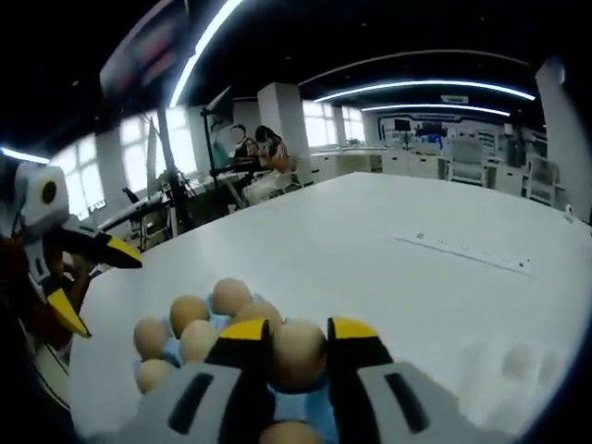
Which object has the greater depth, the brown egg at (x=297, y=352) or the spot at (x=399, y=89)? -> the spot at (x=399, y=89)
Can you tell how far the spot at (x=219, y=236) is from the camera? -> 0.42 meters
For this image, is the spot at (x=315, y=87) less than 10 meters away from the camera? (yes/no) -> yes
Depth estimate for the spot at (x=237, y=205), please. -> 2.22 meters
